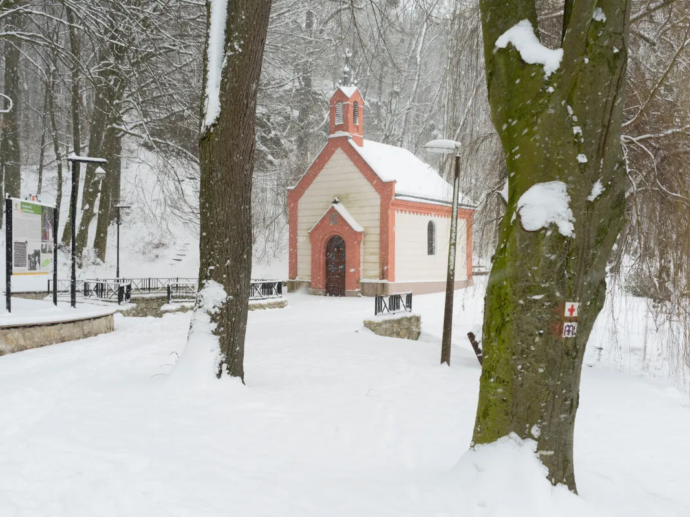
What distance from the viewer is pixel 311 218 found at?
25315 millimetres

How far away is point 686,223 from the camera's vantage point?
7.23 meters

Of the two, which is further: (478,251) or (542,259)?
(478,251)

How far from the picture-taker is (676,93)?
756 cm

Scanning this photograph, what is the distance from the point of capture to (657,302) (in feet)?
28.4

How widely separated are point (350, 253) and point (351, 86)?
769 cm

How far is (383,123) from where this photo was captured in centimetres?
3749

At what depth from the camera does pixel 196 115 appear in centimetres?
1332

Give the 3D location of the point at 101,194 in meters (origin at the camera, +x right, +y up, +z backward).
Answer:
(-9.90, 2.59, -21.99)

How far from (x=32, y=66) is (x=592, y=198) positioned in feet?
106

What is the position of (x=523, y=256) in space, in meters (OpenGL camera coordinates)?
(1.24, 0.01, -3.77)

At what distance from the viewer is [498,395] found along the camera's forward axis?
153 inches

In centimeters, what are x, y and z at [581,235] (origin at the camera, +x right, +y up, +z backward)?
(160, 16, -369)

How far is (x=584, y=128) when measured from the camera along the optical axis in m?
3.61

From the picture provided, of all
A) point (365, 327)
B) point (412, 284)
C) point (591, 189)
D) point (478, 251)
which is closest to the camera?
point (591, 189)

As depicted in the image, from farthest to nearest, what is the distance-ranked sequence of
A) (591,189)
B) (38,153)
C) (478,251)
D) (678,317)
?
(38,153)
(478,251)
(678,317)
(591,189)

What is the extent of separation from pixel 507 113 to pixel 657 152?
18.3ft

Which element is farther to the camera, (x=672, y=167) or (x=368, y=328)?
(x=368, y=328)

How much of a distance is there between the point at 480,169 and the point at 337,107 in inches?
589

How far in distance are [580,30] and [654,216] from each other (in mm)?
5641

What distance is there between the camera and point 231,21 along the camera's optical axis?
6.36 meters

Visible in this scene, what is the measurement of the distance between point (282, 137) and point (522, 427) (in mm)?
28033

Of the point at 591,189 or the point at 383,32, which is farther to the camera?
the point at 383,32
